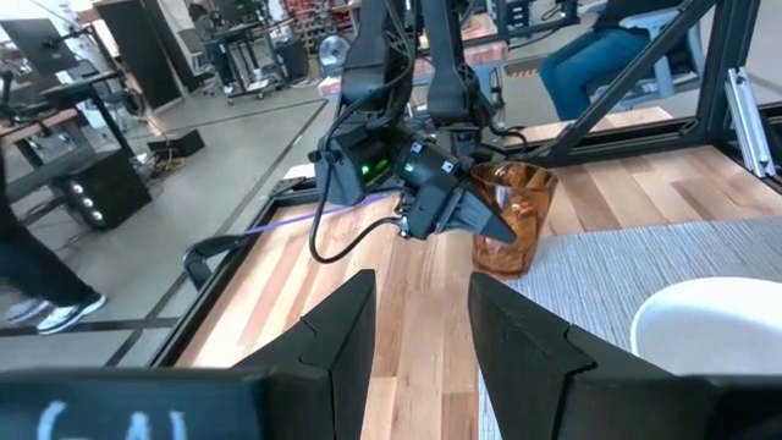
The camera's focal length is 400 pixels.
Moving straight along its axis, the tool tip reaches the level of the cup @ column 515, row 183 after 33 cm.
In the pointing direction, the distance still to close between the jaws and the grey placemat @ column 599, row 270 is 32 cm.
To bring the tool in line with the cup @ column 515, row 183, nudge it right.
